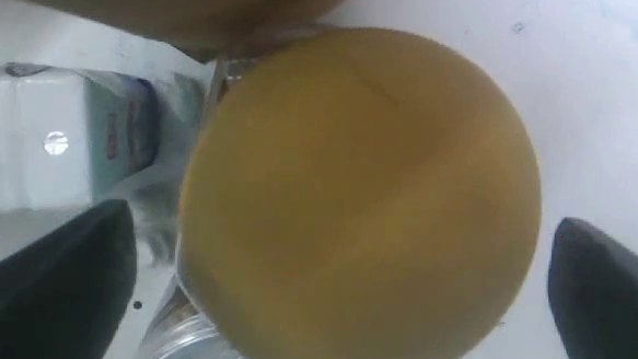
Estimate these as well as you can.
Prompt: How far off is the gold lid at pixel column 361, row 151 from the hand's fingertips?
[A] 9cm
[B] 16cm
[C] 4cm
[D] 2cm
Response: [D] 2cm

